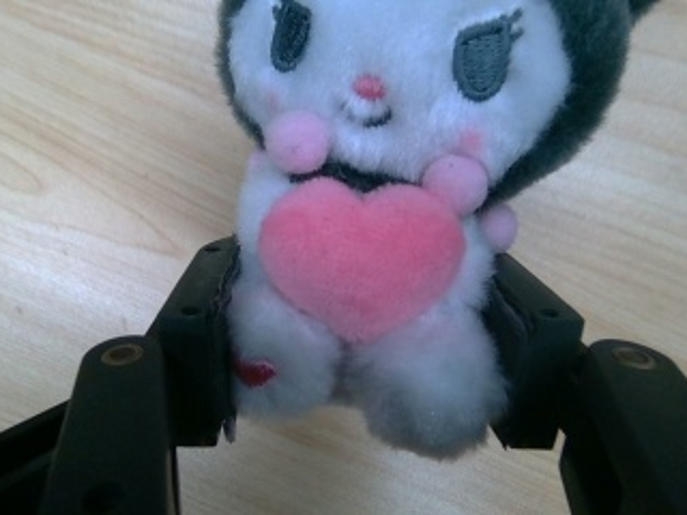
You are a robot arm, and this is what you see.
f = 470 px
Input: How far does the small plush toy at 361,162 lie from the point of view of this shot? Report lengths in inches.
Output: Around 2.7 inches.
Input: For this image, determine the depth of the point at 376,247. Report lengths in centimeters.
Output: Around 6.3 centimeters.
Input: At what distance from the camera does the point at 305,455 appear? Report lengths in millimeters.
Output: Around 154 millimeters.
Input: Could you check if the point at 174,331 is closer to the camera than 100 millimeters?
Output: Yes.
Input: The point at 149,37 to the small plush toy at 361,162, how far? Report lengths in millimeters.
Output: Around 116 millimeters.
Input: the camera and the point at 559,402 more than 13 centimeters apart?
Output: No.
